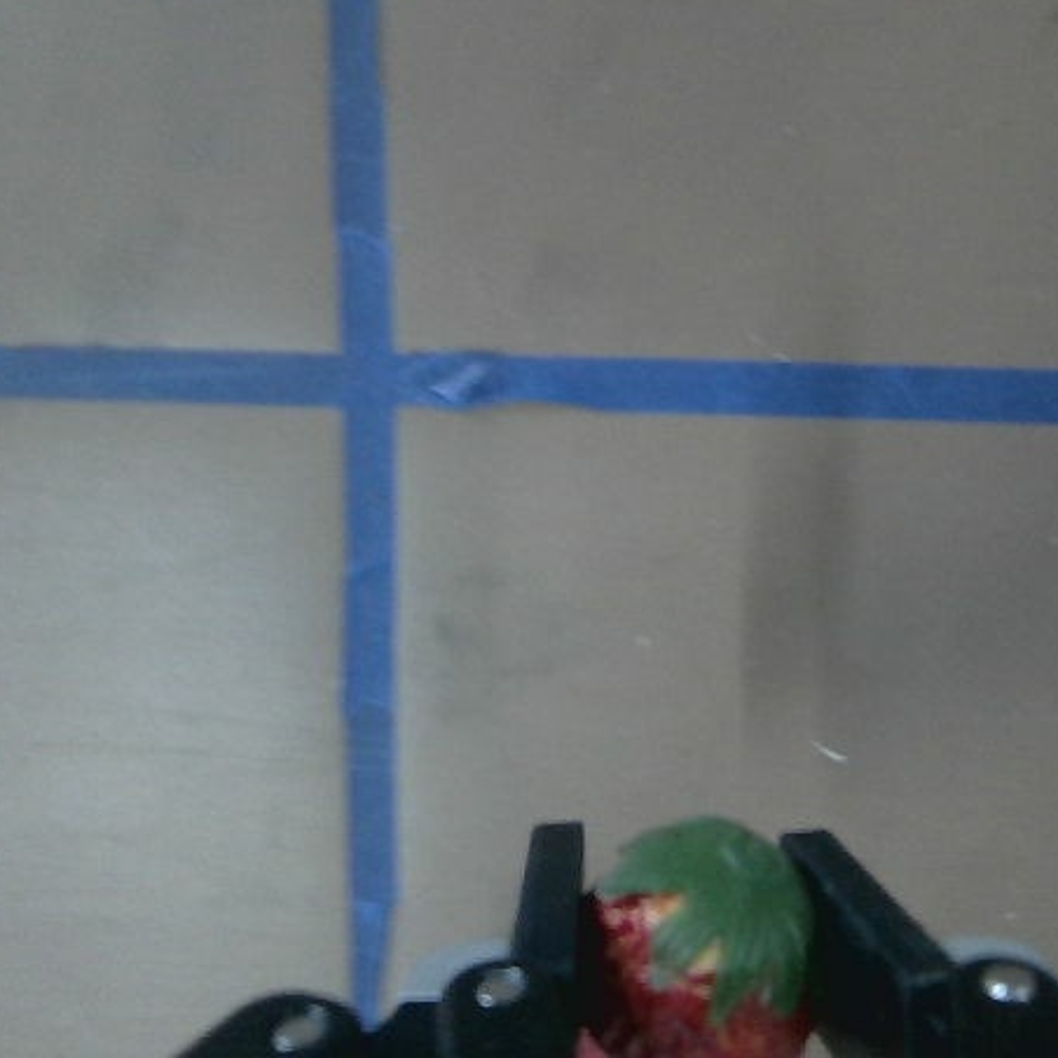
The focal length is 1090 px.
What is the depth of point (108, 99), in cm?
19.9
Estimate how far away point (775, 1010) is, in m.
0.123
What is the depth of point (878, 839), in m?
0.208
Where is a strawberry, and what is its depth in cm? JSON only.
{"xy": [701, 911], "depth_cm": 12.5}
